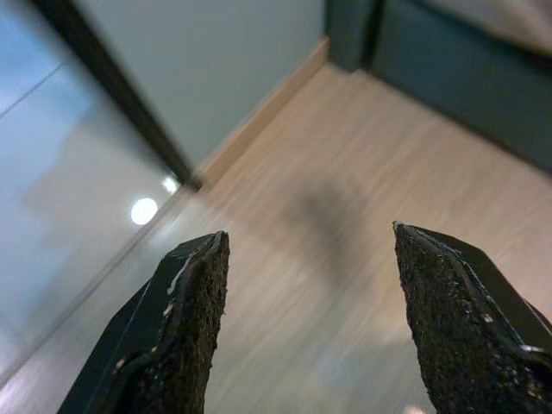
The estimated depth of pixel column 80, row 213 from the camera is thirty-two inches.
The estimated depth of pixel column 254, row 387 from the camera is twenty-five inches.
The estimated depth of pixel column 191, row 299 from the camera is three inches.
